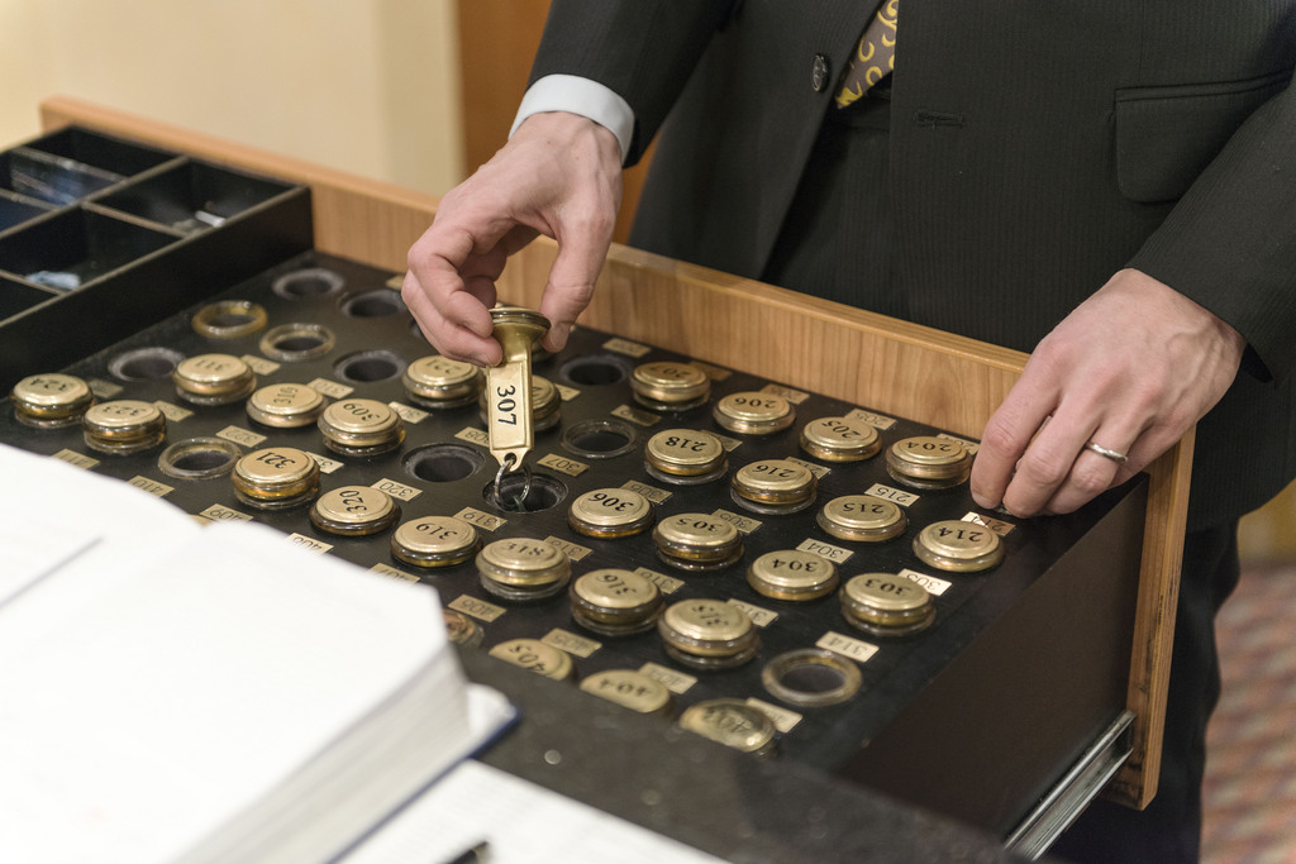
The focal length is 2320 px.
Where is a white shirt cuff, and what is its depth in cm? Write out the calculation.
Position in the image: (581, 105)
Edges: (527, 91), (634, 120)
Apparent size = √((634 - 527)² + (120 - 91)²) = 111 px
Real size ≈ 6.2 cm
Depth = focal length · real size / apparent size = 2320 · 6.2 / 111 = 129.6 cm
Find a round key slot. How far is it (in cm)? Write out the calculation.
Position in the image: (811, 678)
Edges: (761, 676), (862, 679)
Apparent size = √((862 - 761)² + (679 - 676)²) = 101 px
Real size ≈ 4.3 cm
Depth = focal length · real size / apparent size = 2320 · 4.3 / 101 = 98.8 cm
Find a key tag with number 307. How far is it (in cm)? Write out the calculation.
Position in the image: (511, 396)
Edges: (506, 507), (518, 309)
Apparent size = √((518 - 506)² + (507 - 309)²) = 198 px
Real size ≈ 9.8 cm
Depth = focal length · real size / apparent size = 2320 · 9.8 / 198 = 114.8 cm
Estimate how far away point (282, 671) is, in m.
0.82
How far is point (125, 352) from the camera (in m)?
1.26
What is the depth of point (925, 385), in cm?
117.8
